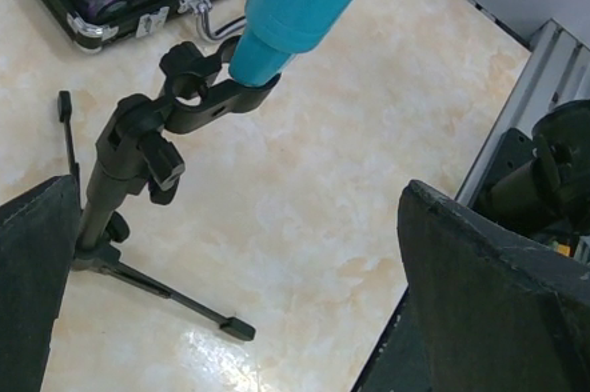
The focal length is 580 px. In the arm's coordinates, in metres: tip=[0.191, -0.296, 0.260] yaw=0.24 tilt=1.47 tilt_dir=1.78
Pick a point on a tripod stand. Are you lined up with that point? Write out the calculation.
Tripod stand: pixel (138, 156)
Where the gripper would land if it went straight down: (101, 373)
Gap right in the image: about -0.016 m (as if seen from straight overhead; perspective puts the point's pixel right of the landing spot)
Gap up in the image: about 0.046 m
Image right, in the arm's axes = (cos(yaw), sin(yaw)) = (cos(0.24), sin(0.24)) = (0.971, 0.238)
Image up, in the arm's axes = (-sin(yaw), cos(yaw)) = (-0.238, 0.971)
Move = gap right * image right + gap up * image up = -0.016 * (0.971, 0.238) + 0.046 * (-0.238, 0.971) = (-0.026, 0.041) m
New position = tip + move = (0.191, -0.296) + (-0.026, 0.041) = (0.165, -0.255) m
Distance to move = sqrt((-0.026)^2 + 0.041^2) = 0.049 m
Lined up (within 0.02 m)? 0.049 >= 0.02, so no
